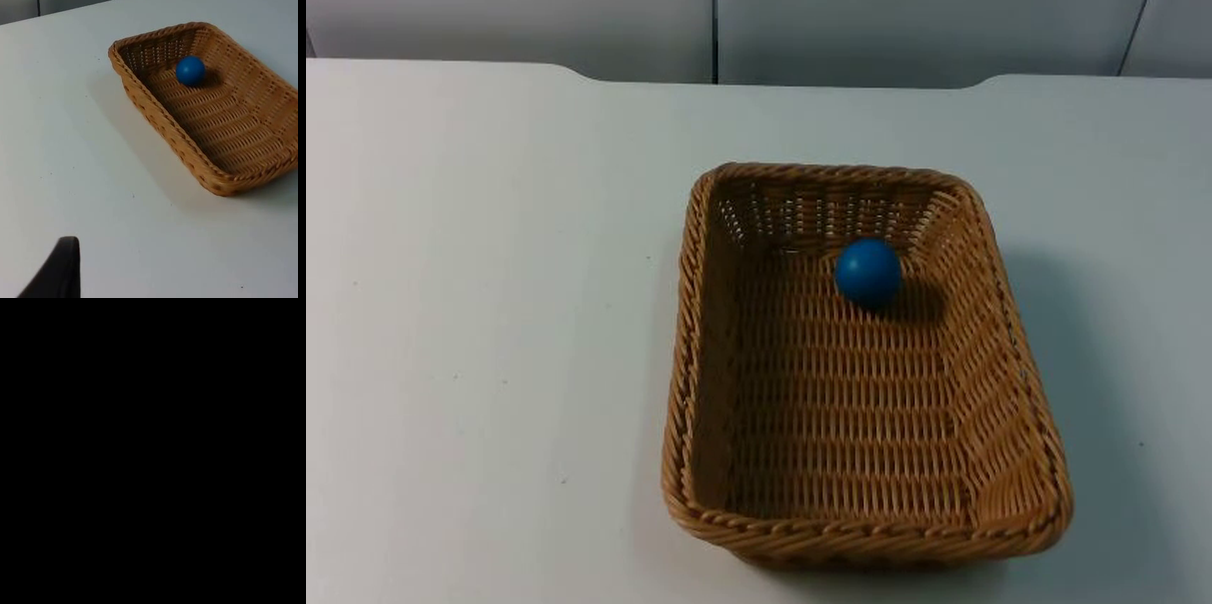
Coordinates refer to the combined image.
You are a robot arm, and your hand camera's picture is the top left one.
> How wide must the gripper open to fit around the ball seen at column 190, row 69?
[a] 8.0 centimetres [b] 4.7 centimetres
b
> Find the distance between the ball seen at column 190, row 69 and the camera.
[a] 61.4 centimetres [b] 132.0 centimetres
a
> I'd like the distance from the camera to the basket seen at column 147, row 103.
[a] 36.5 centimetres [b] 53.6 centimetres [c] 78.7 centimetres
b
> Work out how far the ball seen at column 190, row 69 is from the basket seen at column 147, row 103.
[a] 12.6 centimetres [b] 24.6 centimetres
a
